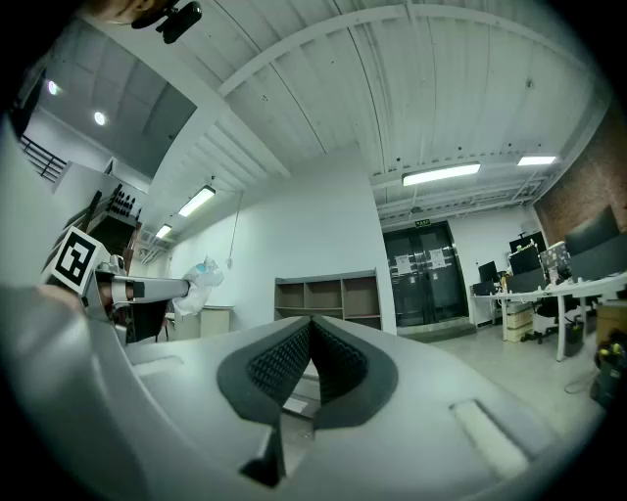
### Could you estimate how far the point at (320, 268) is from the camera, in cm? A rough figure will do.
134 centimetres

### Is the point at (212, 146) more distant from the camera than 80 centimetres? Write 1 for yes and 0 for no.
1

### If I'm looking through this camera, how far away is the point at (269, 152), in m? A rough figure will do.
1.55 metres

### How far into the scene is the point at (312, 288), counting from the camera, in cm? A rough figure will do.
127 centimetres

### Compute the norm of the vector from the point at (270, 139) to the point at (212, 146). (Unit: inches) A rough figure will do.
33 inches

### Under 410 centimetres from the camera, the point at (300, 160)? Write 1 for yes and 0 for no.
1

